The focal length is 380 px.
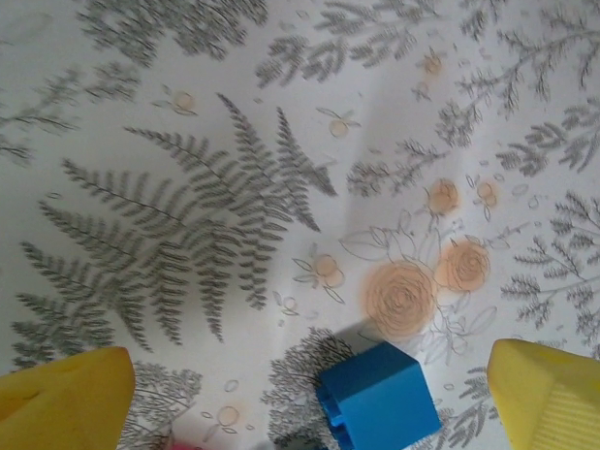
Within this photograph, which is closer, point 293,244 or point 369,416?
point 369,416

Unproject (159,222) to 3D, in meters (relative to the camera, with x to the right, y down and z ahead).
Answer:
(-0.062, -0.001, 0.166)

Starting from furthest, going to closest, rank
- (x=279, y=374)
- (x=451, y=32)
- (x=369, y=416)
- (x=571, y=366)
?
(x=451, y=32) → (x=279, y=374) → (x=369, y=416) → (x=571, y=366)

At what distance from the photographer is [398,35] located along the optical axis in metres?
0.194

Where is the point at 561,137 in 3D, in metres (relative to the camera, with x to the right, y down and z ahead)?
(0.151, -0.051, 0.214)

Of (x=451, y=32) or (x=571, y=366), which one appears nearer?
(x=571, y=366)

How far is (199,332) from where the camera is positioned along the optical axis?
16.9 cm

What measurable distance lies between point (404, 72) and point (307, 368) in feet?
0.512

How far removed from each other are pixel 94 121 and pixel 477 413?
0.774 ft

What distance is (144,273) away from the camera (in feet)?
0.541

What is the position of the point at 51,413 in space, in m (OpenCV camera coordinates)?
(-0.045, 0.034, 0.068)

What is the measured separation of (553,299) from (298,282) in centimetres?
14.8

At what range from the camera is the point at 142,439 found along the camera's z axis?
0.534ft

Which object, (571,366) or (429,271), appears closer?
(571,366)

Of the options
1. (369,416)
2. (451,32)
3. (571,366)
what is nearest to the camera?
(571,366)

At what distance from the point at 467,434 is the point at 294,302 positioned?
0.119 m

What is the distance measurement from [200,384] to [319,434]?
62 millimetres

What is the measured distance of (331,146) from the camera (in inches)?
7.26

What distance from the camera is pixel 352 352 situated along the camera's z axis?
0.184 metres

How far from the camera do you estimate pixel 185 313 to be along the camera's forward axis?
0.552 feet

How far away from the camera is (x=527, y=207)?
20.8cm

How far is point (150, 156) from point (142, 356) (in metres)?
0.087

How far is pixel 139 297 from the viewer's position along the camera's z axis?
0.538 ft
